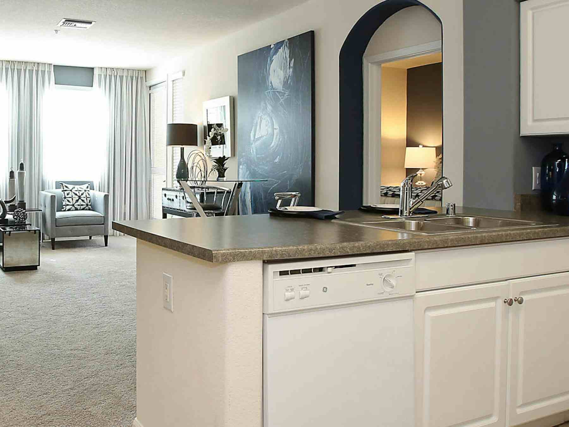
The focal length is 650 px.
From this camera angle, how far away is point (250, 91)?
6417 mm

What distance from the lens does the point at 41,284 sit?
5.20 m

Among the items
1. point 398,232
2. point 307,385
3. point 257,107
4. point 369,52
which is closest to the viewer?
point 307,385

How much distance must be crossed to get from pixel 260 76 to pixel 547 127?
11.4 ft

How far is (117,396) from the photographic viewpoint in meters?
2.74

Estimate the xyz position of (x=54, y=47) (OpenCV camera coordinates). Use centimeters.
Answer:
(-271, -196, 733)

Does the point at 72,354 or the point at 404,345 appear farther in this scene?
the point at 72,354

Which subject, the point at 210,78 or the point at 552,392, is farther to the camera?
the point at 210,78

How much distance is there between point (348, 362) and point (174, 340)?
0.53 metres

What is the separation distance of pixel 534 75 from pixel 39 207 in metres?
6.78

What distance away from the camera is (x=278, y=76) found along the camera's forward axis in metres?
5.99

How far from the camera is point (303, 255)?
5.98 ft

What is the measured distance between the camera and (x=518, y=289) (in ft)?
7.87

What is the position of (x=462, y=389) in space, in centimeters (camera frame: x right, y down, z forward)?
(58, 58, 226)

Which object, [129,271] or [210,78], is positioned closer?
[129,271]

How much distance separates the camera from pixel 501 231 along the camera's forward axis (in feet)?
7.81

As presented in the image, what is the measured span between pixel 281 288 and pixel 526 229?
3.51 ft

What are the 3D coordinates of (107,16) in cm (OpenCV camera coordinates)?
(-166, -185, 590)

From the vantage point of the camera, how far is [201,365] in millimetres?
1857

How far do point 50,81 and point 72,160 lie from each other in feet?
3.61

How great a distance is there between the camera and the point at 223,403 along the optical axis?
1758 mm

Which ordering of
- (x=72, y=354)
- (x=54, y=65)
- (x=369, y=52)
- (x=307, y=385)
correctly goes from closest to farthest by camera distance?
1. (x=307, y=385)
2. (x=72, y=354)
3. (x=369, y=52)
4. (x=54, y=65)

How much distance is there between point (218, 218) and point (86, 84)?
22.1 feet
